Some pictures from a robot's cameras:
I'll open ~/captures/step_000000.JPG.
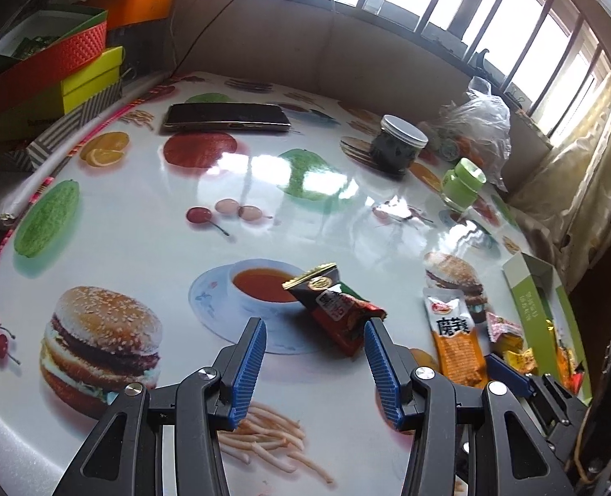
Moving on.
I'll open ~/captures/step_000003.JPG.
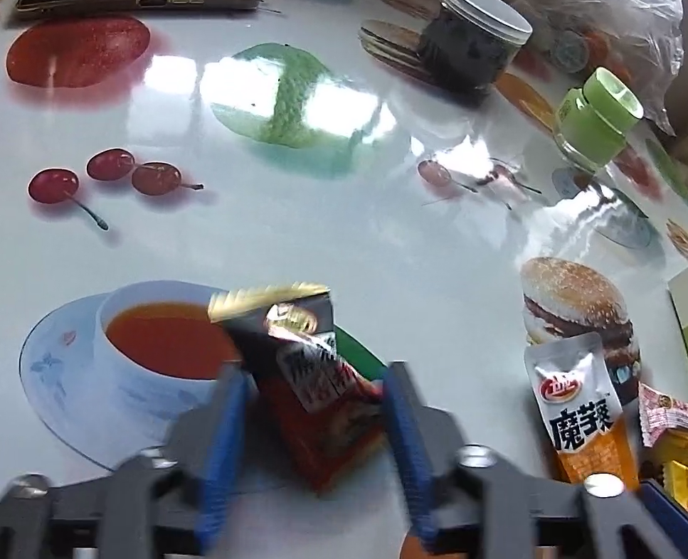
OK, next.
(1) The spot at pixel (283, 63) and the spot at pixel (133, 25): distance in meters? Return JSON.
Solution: {"value_m": 0.092}
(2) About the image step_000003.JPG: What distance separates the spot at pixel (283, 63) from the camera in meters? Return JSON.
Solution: {"value_m": 0.218}
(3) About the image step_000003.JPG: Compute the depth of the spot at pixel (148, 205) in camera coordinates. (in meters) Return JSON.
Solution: {"value_m": 0.147}
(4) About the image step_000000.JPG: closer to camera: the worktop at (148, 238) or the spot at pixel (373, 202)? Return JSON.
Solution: {"value": "worktop at (148, 238)"}
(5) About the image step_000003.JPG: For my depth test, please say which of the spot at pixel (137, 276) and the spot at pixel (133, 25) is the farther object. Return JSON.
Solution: {"value": "spot at pixel (133, 25)"}
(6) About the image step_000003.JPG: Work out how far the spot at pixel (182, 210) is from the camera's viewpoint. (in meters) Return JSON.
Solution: {"value_m": 0.151}
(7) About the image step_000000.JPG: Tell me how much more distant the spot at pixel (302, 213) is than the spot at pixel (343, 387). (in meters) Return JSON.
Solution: {"value_m": 0.082}
